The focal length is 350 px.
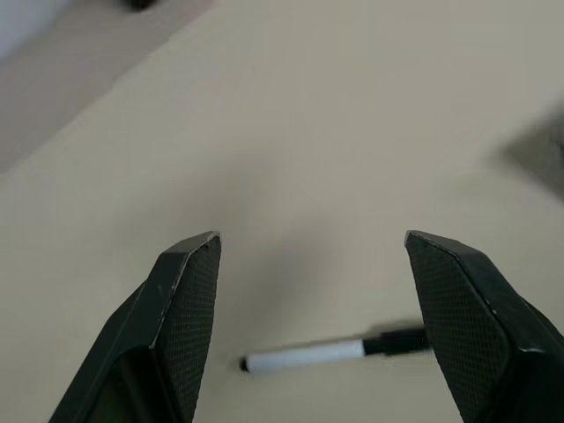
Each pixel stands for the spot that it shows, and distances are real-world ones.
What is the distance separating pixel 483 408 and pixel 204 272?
6.4cm

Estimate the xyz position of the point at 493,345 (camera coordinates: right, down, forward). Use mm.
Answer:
(38, 23, 61)

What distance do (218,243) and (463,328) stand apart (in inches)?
2.57

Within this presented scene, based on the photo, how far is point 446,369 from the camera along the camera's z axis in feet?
0.256

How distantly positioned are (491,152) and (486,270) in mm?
147

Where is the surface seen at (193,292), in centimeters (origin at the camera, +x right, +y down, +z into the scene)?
(-1.9, 1.7, 7.6)

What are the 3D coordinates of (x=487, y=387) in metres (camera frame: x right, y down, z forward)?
(0.038, 0.032, 0.062)

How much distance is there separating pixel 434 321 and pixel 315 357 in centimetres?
11.5

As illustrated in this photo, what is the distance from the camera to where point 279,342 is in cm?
19.5

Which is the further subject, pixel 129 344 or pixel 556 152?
pixel 556 152

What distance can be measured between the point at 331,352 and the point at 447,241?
12.1cm

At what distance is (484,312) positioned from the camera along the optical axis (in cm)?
6.3

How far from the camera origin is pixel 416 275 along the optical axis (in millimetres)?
99

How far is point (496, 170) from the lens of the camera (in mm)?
185

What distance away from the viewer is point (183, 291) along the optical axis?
0.070 metres

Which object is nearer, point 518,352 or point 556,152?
point 518,352

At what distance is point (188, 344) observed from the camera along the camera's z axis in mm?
70

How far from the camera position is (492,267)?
71 millimetres

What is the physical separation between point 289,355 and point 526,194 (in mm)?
151

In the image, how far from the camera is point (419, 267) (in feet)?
0.312

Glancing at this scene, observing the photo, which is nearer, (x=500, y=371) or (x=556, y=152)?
(x=500, y=371)
